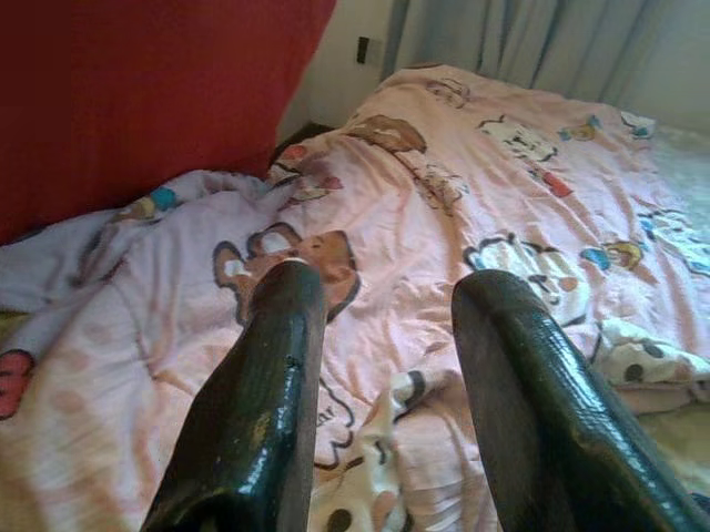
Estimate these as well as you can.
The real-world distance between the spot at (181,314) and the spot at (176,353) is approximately 4.0 centimetres.
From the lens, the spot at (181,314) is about 45.1 centimetres away.
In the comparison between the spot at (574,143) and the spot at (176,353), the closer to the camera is the spot at (176,353).
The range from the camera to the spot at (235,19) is 49.7 centimetres.
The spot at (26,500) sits 30.1 centimetres from the camera.
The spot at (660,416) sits 51.1 centimetres from the camera.
